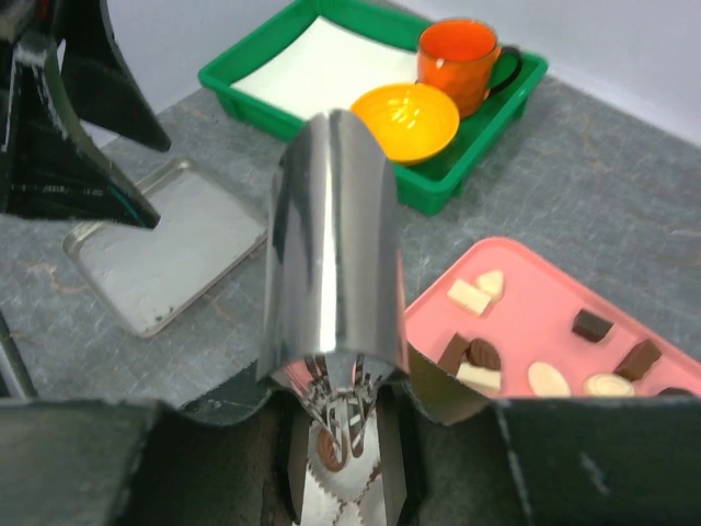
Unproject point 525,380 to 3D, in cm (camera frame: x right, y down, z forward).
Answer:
(15.2, 10.1, 36.7)

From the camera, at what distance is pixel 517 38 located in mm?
604

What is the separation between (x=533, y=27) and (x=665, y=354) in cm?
45.3

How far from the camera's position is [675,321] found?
383 mm

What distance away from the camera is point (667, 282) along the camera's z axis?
0.404 m

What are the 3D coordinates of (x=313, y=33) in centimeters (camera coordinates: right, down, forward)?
(-5.2, -34.7, 64.1)

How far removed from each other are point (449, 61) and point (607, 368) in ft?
1.137

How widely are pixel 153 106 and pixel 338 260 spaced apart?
69.1 centimetres

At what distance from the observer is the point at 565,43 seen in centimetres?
55.8

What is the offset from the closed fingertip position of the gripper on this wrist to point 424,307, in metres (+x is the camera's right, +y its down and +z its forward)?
(0.074, 0.021, 0.261)

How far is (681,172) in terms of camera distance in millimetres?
469

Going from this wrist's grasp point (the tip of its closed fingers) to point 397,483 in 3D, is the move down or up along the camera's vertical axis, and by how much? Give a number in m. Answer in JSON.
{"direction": "down", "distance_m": 0.021}

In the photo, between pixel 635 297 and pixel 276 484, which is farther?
pixel 635 297

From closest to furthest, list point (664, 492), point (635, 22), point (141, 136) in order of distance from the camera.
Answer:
1. point (664, 492)
2. point (141, 136)
3. point (635, 22)

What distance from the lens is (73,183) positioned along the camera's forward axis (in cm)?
23.4

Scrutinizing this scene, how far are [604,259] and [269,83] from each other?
0.473 metres

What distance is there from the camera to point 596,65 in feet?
1.787

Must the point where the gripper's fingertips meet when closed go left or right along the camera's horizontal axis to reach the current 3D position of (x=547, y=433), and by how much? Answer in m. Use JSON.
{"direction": "right", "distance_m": 0.017}

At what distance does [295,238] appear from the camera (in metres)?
0.084

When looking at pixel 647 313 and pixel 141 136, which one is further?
pixel 647 313

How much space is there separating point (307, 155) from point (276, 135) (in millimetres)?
486

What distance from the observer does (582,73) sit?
56.2 centimetres

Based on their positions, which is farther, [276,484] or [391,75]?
[391,75]

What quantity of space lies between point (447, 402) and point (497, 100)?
21.55 inches

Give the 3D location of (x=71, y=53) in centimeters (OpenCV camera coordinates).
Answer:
(-17.7, -13.5, 27.1)

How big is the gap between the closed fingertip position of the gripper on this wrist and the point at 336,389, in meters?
0.067

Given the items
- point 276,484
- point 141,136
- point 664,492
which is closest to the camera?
point 664,492
